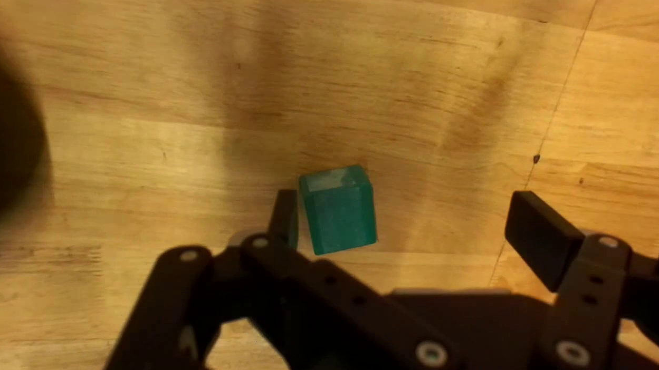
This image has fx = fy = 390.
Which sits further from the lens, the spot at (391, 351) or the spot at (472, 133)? spot at (472, 133)
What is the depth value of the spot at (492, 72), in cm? 22.1
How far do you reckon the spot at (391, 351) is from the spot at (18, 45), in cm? 21.3
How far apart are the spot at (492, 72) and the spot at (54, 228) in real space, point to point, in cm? 26.6
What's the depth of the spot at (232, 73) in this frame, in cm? 20.0
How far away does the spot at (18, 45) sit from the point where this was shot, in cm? 18.1
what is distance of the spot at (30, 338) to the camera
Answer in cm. 25.0
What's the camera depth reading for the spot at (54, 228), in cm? 22.1
